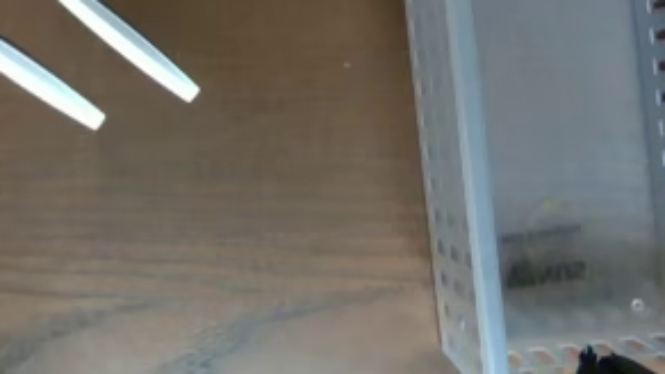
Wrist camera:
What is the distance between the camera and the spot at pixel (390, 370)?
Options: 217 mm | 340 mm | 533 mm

340 mm

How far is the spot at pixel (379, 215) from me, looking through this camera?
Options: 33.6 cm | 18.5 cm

33.6 cm

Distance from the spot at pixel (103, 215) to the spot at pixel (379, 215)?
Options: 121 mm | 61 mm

121 mm

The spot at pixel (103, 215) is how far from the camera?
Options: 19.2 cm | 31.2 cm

31.2 cm

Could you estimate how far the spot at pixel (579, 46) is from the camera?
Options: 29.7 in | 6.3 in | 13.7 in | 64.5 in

13.7 in

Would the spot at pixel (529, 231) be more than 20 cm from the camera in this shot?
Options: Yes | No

Yes

